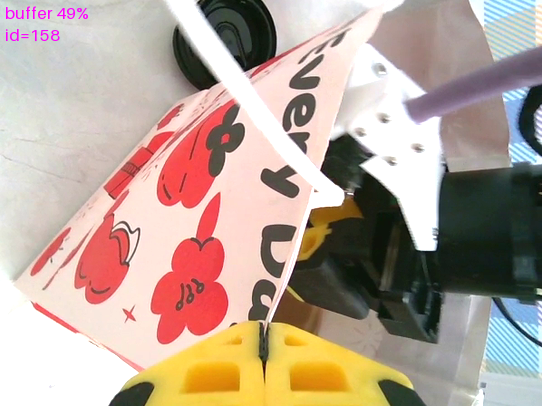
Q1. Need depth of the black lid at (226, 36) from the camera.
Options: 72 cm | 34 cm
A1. 34 cm

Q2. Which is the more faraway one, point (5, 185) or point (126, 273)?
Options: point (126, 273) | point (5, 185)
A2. point (5, 185)

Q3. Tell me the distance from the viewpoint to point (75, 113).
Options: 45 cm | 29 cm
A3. 29 cm

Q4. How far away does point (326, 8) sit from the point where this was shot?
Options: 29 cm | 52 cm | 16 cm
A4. 52 cm

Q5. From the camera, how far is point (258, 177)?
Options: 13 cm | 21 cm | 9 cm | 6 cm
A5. 13 cm

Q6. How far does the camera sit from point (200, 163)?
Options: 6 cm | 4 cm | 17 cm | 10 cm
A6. 17 cm

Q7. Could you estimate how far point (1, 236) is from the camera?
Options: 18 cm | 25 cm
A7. 25 cm

